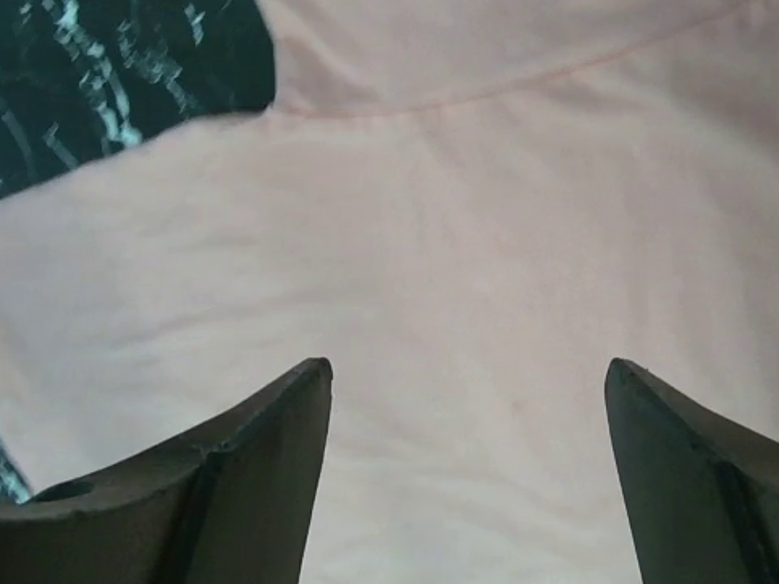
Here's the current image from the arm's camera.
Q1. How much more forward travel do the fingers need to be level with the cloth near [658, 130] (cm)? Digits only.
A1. 11.9

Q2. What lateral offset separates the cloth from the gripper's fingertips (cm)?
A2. right: 7.2

